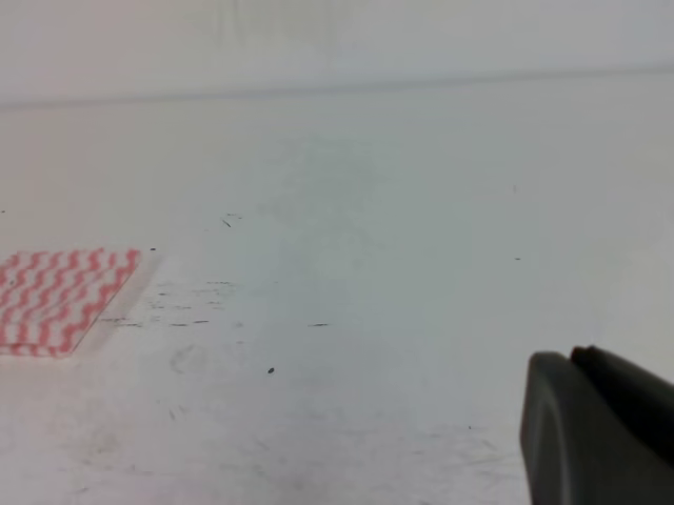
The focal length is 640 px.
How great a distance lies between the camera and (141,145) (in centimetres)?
62.5

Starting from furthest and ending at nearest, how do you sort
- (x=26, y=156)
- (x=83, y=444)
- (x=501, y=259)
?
(x=26, y=156) > (x=501, y=259) > (x=83, y=444)

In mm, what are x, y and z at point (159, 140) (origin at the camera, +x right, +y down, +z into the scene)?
(-162, -128, 631)

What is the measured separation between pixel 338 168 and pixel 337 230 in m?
0.101

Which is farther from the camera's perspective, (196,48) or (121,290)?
(196,48)

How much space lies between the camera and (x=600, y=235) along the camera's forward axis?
42.6 centimetres

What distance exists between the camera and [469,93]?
0.651 meters

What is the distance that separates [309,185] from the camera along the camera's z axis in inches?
20.62

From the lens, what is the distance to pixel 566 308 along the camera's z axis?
368 millimetres

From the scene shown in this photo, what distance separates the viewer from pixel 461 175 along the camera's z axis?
1.680 feet

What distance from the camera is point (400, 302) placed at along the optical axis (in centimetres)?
38.8

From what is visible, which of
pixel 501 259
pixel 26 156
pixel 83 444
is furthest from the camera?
pixel 26 156

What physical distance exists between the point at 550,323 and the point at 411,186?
184 millimetres

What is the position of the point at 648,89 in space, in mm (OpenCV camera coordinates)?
(304, -171, 607)

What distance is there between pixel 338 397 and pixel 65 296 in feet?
0.661

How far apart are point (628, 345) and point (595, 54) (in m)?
0.443

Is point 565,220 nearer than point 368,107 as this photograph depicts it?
Yes

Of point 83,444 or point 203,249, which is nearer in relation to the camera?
point 83,444

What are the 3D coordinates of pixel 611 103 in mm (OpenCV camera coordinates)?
(263, -154, 593)

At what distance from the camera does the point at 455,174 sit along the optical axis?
1.689ft

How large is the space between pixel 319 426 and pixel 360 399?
2.6 cm

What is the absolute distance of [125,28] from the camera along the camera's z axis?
2.265ft

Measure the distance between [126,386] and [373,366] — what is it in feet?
0.437
